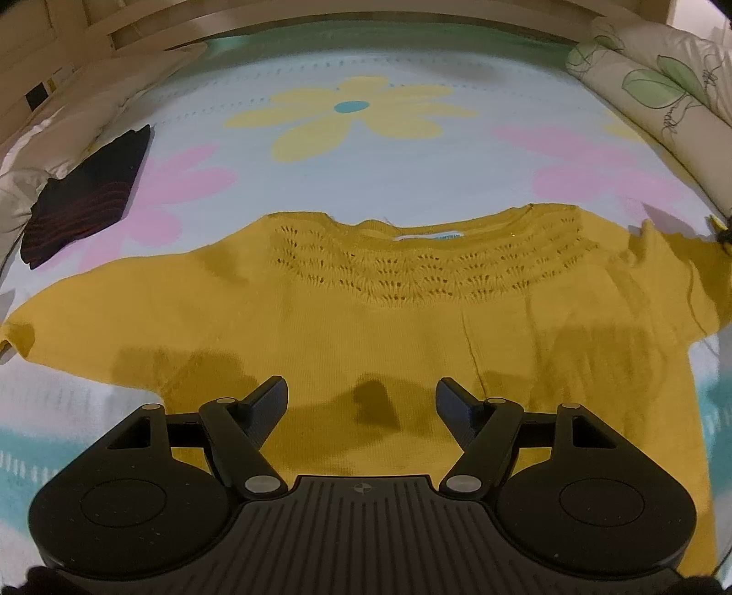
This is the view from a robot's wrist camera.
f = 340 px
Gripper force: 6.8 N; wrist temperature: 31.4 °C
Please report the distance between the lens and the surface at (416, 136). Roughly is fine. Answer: Close to 36cm.
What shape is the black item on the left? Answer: It is roughly rectangular.
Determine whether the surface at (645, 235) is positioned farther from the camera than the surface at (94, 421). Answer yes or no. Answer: Yes
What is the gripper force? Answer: 6.8 N
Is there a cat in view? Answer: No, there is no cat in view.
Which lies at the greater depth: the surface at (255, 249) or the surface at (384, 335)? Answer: Probably the surface at (255, 249).
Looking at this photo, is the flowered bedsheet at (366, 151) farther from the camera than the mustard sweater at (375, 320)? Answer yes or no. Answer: Yes
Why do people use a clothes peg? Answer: It holds washing on a line while it dries.
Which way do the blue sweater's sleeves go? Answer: Out to the sides, but it's mustard yellow.
